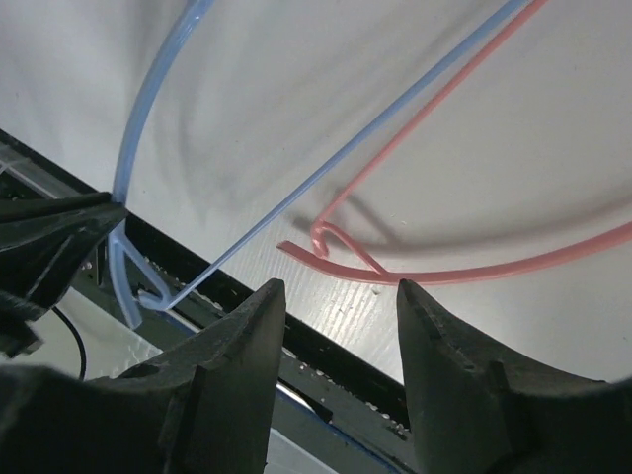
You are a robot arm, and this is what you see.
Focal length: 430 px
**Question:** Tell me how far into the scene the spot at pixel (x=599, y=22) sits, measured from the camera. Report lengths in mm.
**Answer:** 173mm.

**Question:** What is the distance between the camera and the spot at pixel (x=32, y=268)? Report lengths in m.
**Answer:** That's 0.256m.

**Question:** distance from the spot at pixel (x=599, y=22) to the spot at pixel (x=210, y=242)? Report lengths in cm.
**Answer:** approx 29.7cm

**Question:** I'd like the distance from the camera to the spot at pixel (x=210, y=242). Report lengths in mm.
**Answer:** It's about 361mm away.

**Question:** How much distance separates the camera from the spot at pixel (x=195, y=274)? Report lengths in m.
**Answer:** The camera is 0.397m from the spot at pixel (x=195, y=274).

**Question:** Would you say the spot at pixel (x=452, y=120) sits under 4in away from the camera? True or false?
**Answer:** False.

